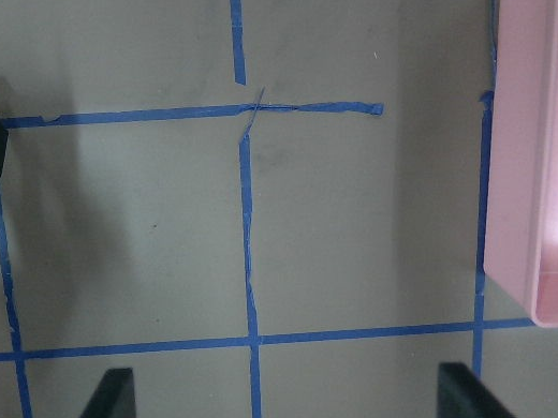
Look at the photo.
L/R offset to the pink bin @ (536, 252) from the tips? 22.0 centimeters to the right
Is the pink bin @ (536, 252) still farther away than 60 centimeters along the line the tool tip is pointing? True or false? False
